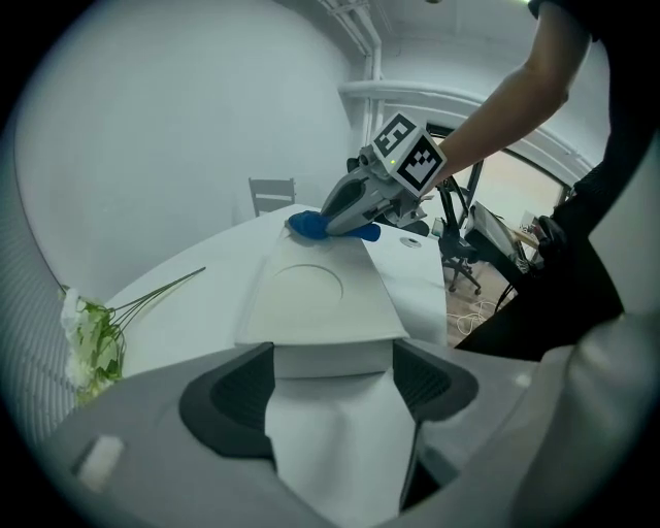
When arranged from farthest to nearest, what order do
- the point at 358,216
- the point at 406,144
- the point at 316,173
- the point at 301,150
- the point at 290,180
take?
the point at 316,173 > the point at 301,150 > the point at 290,180 > the point at 358,216 > the point at 406,144

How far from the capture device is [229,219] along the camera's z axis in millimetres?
1058

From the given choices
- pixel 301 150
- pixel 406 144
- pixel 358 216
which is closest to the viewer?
pixel 406 144

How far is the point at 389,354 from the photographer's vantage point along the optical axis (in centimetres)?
12.8

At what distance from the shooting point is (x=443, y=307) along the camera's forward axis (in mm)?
226

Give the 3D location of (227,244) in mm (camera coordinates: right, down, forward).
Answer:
(-274, -51, 367)

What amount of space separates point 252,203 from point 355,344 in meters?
1.405

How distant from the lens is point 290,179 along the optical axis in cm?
83.6

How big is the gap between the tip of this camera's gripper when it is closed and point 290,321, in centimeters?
4.2

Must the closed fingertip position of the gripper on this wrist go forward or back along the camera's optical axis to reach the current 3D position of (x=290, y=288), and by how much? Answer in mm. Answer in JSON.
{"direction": "forward", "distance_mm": 42}

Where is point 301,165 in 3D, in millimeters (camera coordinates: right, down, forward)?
(-317, -1074, 1514)

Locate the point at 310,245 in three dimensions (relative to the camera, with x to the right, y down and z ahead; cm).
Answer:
(-2.9, -2.6, 22.2)

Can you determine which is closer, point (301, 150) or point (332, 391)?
point (332, 391)

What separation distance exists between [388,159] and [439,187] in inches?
56.86

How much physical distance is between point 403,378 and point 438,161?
8.39 inches

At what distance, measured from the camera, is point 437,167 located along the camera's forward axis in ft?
0.479

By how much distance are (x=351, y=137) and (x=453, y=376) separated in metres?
2.885

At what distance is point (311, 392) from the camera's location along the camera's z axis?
0.431 ft

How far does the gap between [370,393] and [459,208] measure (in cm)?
309.1

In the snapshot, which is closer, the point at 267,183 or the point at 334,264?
the point at 334,264

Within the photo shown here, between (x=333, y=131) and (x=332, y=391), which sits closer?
(x=332, y=391)

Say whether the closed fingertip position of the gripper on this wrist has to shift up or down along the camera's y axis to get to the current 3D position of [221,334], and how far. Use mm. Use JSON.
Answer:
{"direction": "down", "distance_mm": 43}

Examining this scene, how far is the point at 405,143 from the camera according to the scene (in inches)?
4.95

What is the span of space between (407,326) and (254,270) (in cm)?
28.8

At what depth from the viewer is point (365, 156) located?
182 mm

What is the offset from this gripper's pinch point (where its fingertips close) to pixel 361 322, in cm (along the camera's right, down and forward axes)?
(1.7, -0.7, 0.9)

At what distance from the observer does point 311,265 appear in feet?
0.602
